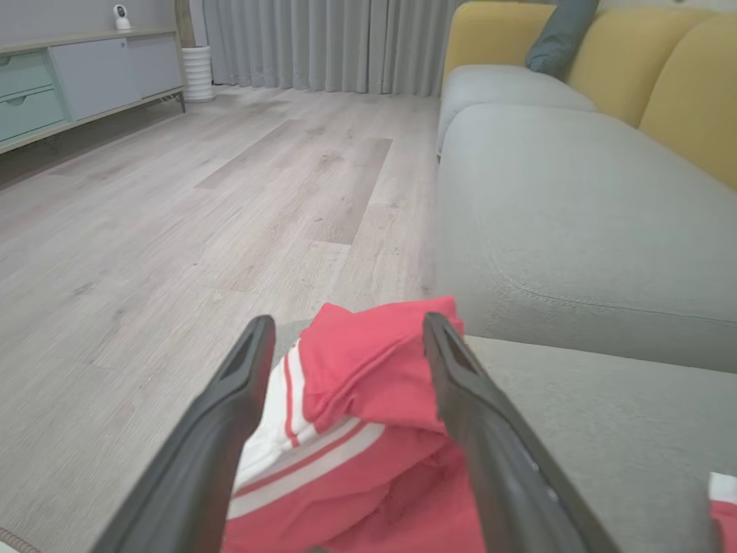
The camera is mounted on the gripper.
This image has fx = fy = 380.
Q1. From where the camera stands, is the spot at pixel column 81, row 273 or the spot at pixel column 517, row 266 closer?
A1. The spot at pixel column 517, row 266.

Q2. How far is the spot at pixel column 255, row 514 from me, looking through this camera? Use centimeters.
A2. ~18.1cm.

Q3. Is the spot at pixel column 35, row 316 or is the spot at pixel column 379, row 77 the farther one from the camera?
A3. The spot at pixel column 379, row 77.

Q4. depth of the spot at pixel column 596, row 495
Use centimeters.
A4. ~22.6cm.

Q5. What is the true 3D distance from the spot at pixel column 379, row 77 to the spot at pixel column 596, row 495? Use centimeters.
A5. ~363.1cm.

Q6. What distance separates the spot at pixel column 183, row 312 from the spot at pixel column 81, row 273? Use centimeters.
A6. ~38.9cm.

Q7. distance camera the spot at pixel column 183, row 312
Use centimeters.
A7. ~89.7cm.

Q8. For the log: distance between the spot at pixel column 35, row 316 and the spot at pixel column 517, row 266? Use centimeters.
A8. ~108.5cm.

